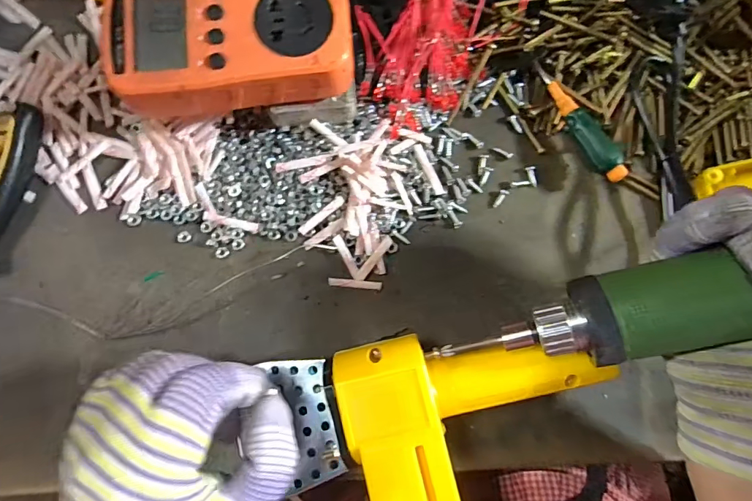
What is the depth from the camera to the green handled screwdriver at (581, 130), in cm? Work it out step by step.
Edges: (533, 65), (625, 177)
Real size across the view ≈ 9.4 cm
Apparent size = √((625 − 533)² + (177 − 65)²) = 145 px
Focal length ≈ 440 px
Depth = focal length × real size ÷ apparent size = 440 × 9.4 ÷ 145 = 28.5 cm
